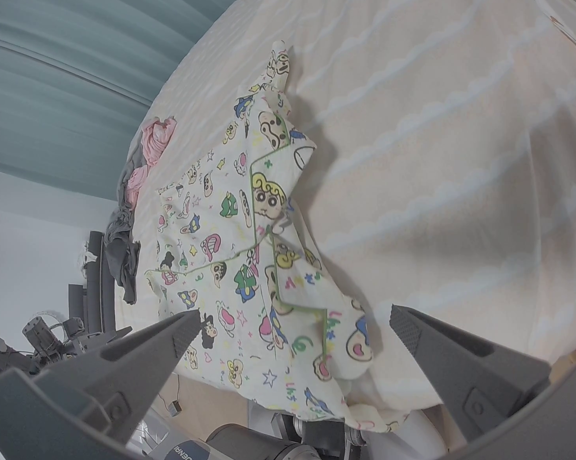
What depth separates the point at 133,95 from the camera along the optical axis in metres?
1.120

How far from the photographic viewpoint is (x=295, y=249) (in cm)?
21.3

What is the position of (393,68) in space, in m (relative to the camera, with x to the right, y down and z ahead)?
(0.119, -0.179, 0.169)

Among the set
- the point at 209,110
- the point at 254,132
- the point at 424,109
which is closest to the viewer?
the point at 424,109

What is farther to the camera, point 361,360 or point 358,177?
point 358,177

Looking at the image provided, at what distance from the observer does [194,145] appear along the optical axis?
1.488 ft

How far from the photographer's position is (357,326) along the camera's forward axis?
0.163 meters

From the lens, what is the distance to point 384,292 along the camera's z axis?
173 millimetres

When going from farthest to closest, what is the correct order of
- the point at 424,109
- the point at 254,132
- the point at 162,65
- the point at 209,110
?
the point at 162,65 → the point at 209,110 → the point at 254,132 → the point at 424,109

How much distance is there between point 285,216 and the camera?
0.711 ft

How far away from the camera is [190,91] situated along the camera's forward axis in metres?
0.589

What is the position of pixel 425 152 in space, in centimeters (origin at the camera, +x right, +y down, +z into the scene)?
(12.7, -6.9, 15.5)

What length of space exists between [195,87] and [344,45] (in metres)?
0.585

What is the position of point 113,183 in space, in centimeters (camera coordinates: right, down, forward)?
(-206.1, -50.0, 190.0)

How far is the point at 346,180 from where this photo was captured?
0.209 m

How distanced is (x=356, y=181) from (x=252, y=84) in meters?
0.301

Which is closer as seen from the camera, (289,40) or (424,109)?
(424,109)

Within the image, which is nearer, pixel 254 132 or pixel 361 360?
pixel 361 360

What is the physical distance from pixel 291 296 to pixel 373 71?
0.264 metres

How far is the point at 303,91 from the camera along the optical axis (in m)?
0.255

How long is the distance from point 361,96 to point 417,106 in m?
0.068

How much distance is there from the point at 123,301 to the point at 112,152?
1.635 metres

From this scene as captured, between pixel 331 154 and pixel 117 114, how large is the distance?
194.2cm
